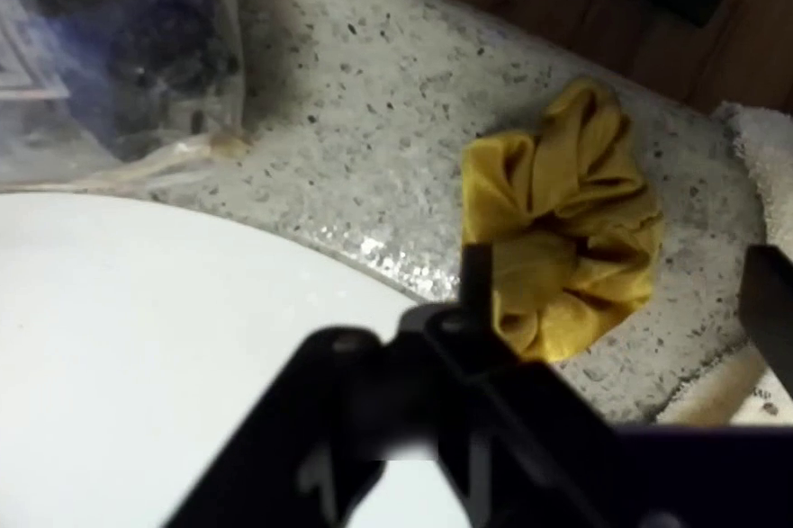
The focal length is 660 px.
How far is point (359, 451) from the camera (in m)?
0.113
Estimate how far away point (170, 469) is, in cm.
29.0
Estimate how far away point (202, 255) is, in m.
0.243
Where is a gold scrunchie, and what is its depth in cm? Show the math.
Location: (560, 202)
Edge pixels: (528, 133), (602, 334)
Size in the image = sqrt((602 - 528)**2 + (334 - 133)**2) = 214 px
True size ~ 6.4 cm
Depth = focal length * true size / size in the image = 660 * 6.4 / 214 = 19.7 cm
